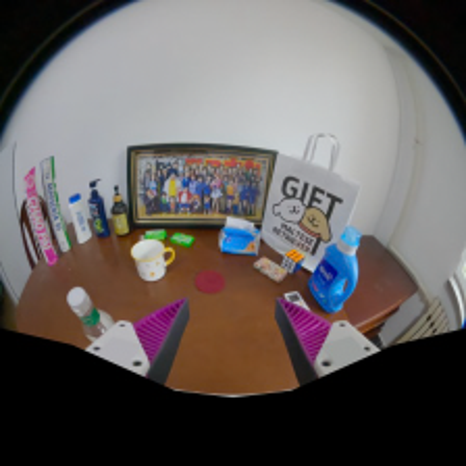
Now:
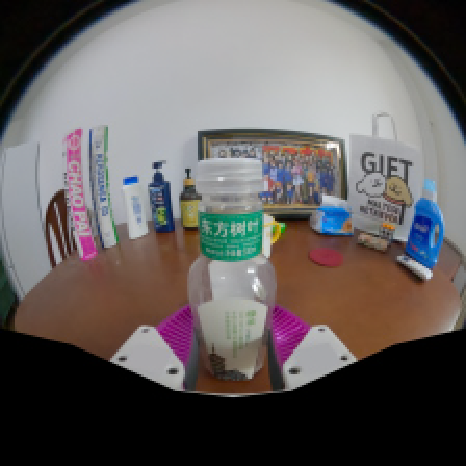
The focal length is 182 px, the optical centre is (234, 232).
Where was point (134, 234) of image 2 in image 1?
[81, 239]
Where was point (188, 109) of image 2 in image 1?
[124, 119]
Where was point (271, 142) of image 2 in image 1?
[195, 155]
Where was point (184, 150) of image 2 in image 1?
[119, 160]
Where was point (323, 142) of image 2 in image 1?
[252, 154]
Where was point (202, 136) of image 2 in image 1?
[131, 150]
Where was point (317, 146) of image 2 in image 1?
[244, 158]
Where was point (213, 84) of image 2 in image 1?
[150, 90]
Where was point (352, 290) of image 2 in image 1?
[210, 320]
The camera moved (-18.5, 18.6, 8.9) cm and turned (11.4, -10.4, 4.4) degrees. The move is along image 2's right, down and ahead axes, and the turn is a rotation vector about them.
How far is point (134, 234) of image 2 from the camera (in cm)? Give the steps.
Match in image 1: (81, 239)
Lens distortion: too large to triangulate
Depth by eye ≈ 53.2 cm
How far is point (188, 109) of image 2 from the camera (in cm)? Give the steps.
Match in image 1: (124, 119)
Lens distortion: too large to triangulate
Depth by eye ≈ 59.8 cm
